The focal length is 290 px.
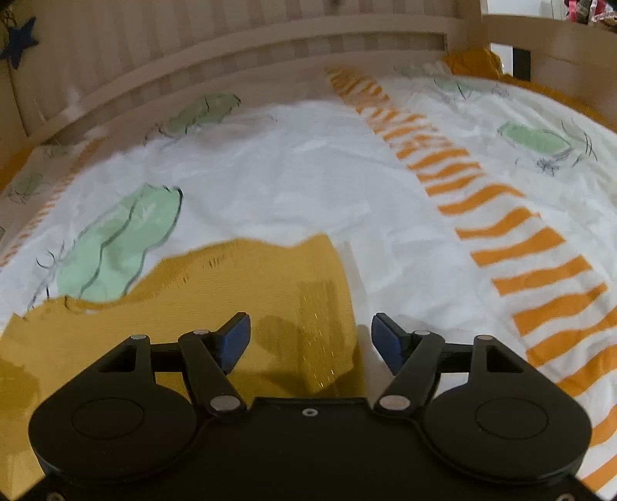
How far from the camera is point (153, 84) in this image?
0.782 metres

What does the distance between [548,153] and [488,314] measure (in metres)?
0.314

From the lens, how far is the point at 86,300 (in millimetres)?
233

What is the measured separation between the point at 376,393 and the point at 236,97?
80.6cm

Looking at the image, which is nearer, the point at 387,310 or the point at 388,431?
the point at 388,431

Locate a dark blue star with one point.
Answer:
(19, 42)

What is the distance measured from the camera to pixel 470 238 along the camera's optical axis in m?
0.200

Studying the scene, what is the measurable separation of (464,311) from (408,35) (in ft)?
3.380

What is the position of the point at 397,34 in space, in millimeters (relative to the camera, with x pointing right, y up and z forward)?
(296, 760, 756)

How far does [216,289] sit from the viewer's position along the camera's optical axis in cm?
19.1

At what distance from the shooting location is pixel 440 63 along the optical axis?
2.389 ft

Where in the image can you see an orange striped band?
(501,239)

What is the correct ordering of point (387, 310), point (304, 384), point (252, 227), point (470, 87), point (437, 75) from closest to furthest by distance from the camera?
1. point (304, 384)
2. point (387, 310)
3. point (252, 227)
4. point (470, 87)
5. point (437, 75)

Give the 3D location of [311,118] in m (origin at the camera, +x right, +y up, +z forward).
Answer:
(-0.001, 0.250, 0.496)

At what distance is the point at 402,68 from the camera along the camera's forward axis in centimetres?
68.3

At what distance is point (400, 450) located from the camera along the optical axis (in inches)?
1.68

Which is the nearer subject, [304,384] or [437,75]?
[304,384]

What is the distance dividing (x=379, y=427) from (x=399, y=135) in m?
0.397

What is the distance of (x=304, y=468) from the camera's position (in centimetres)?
4.0
